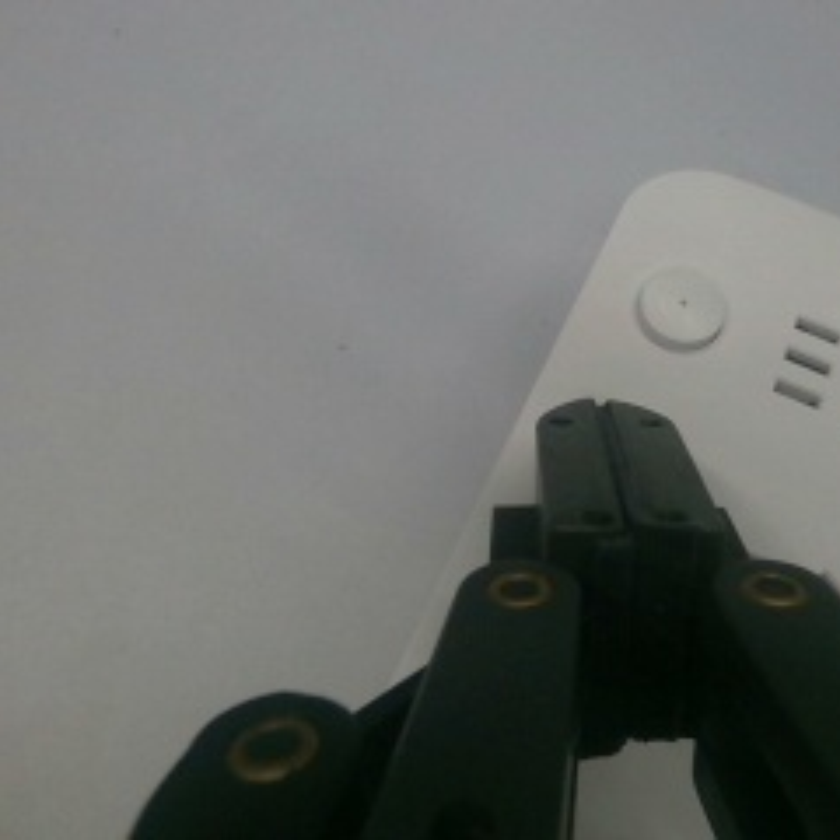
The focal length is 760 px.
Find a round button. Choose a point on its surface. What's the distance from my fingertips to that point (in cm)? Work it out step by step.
Where the fingertips would meet: pixel (573, 463), depth ≈ 11.2 cm
Round button: pixel (680, 309), depth ≈ 12.4 cm
Forward = object depth - fingertip depth = 12.4 - 11.2 = 1.2 cm
Right of the fingertips ≈ 1.8 cm
Down from the fingertips ≈ -2.4 cm
Total distance = √(forward² + right² + down²) = √(1.2² + 1.8² + (-2.4)²) = 3.2 cm
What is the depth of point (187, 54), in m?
0.181
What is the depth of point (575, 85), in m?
0.186
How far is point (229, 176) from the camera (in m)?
0.168
